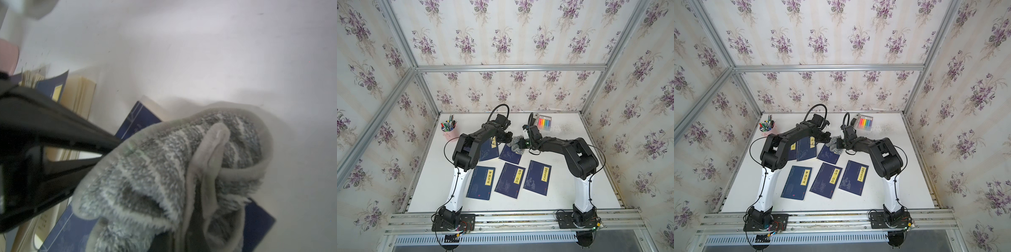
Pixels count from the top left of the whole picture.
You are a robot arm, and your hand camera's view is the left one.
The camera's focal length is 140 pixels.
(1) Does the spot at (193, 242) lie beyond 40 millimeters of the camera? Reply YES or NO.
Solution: YES
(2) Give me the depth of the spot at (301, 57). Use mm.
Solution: 93 millimeters
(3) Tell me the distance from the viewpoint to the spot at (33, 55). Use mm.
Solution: 299 millimeters
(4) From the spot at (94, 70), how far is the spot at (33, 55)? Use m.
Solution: 0.207 meters
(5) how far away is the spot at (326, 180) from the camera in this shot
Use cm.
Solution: 7.9 centimeters
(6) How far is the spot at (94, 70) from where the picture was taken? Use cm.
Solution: 19.9 centimeters
